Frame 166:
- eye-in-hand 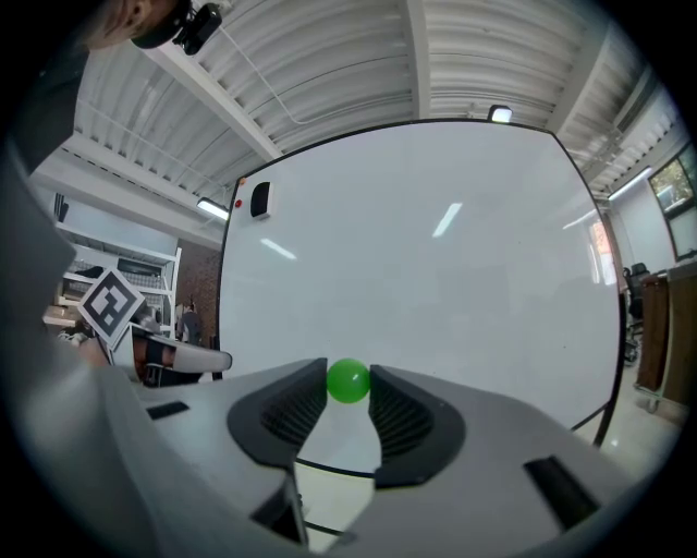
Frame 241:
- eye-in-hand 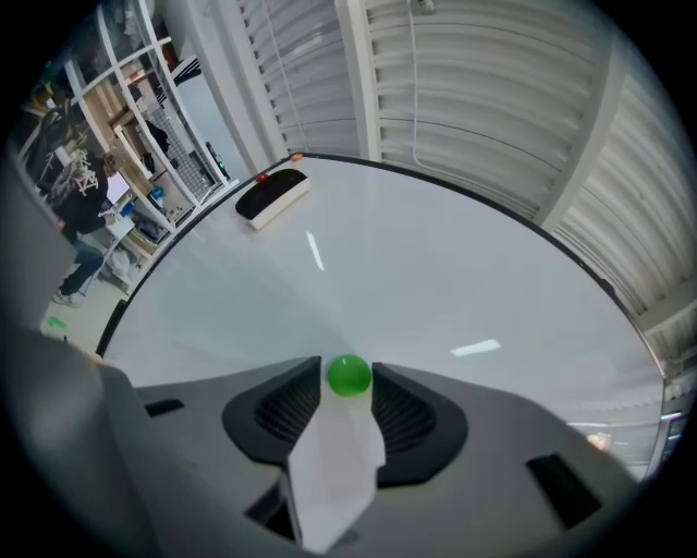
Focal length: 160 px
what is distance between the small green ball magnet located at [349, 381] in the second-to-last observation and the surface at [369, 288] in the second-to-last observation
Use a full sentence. Going straight from the small green ball magnet located at [349, 381] in the second-to-last observation to the surface at [369, 288] in the second-to-last observation covers 0.222 metres.
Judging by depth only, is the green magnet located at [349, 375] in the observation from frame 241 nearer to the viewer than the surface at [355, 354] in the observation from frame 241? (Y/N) Y
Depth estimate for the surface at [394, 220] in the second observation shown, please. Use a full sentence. Relative to the camera, the surface at [394, 220] in the second observation shown sits at a depth of 0.197 metres.
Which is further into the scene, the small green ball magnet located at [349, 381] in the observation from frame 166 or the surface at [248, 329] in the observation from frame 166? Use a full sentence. Of the pair the small green ball magnet located at [349, 381] in the observation from frame 166 and the surface at [248, 329] in the observation from frame 166, the one farther out is the surface at [248, 329] in the observation from frame 166.
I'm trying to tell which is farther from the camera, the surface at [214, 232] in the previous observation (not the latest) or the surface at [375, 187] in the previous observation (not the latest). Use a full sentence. Between the surface at [375, 187] in the previous observation (not the latest) and the surface at [214, 232] in the previous observation (not the latest), the one that lies farther from the camera is the surface at [214, 232] in the previous observation (not the latest).
